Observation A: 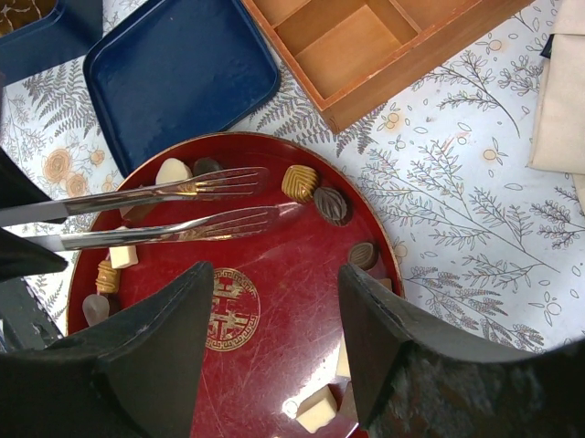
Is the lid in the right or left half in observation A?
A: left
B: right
A: left
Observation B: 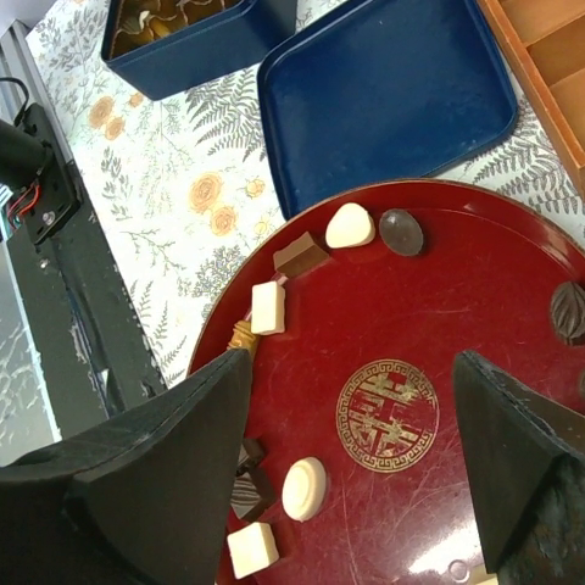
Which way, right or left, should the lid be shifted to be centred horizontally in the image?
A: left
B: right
A: left
